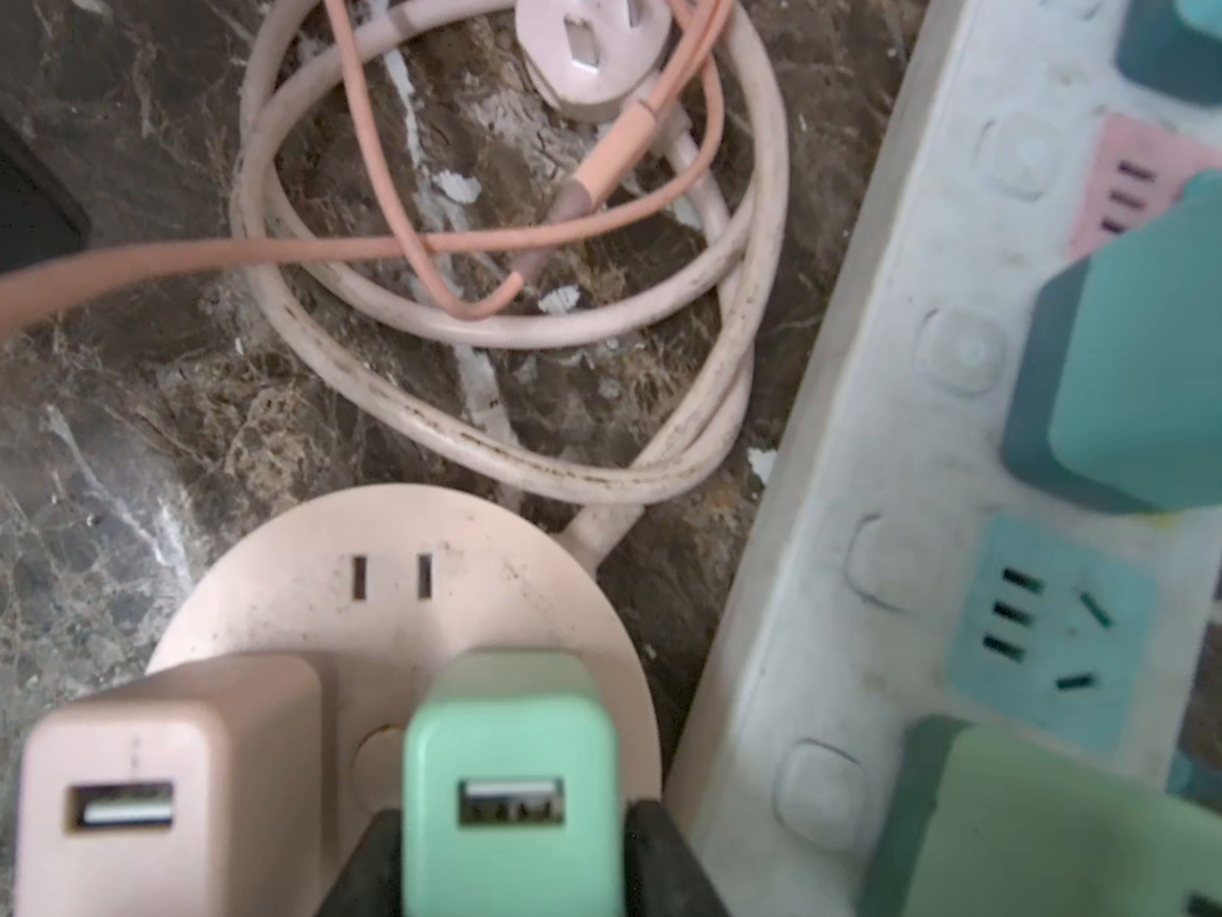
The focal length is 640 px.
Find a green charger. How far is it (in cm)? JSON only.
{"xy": [511, 783], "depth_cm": 7.4}
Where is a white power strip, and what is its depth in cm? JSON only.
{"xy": [889, 491], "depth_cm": 12.2}
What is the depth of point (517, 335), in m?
0.15
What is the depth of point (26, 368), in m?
0.16
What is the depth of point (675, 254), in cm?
16.0
